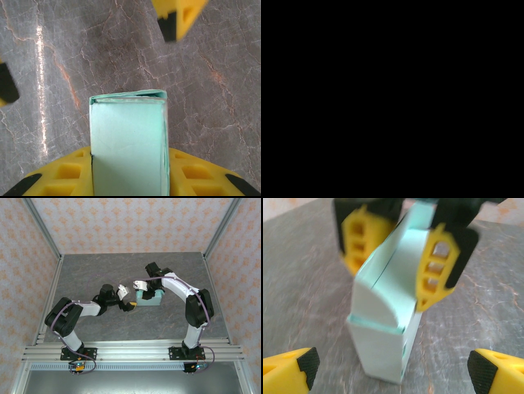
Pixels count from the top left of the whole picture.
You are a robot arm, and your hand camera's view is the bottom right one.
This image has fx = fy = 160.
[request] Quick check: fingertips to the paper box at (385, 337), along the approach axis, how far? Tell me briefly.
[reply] Something like 15 mm.
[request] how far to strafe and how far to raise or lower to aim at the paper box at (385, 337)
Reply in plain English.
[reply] 5 mm left and 2 mm up to line up with the paper box at (385, 337).
